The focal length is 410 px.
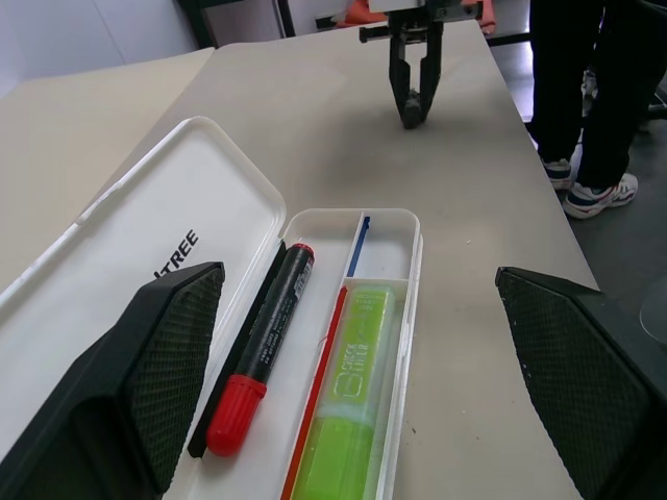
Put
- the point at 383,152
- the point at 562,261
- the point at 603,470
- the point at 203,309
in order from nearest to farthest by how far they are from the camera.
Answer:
the point at 603,470
the point at 203,309
the point at 562,261
the point at 383,152

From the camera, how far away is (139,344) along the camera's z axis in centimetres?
6.3

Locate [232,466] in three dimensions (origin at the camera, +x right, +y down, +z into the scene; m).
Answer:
(-0.045, 0.097, 0.184)

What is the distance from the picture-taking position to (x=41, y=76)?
2.520 ft

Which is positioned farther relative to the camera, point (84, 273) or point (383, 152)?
point (383, 152)

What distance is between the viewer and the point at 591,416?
66 mm

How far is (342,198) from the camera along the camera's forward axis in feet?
1.026

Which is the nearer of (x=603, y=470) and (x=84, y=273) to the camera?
(x=603, y=470)

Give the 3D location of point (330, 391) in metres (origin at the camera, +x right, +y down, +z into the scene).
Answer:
(-0.001, 0.063, 0.186)

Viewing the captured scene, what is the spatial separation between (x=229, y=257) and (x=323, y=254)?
2.49 inches

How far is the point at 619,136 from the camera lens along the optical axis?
964mm

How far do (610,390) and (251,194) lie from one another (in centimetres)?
23.4

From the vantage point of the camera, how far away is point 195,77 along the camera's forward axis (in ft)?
2.034

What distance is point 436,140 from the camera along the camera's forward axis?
13.74 inches

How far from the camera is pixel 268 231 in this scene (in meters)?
0.274

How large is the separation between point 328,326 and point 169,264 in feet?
0.297

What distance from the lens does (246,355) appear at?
20.6 centimetres

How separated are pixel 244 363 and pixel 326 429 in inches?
2.15

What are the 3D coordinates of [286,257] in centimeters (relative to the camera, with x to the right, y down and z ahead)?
(-2.9, 0.4, 25.6)

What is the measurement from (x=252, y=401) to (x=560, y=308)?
156 millimetres

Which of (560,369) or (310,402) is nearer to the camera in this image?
(560,369)

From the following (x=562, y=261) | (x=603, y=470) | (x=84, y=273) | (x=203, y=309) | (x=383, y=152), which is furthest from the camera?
(x=383, y=152)

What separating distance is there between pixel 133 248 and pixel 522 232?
217 mm
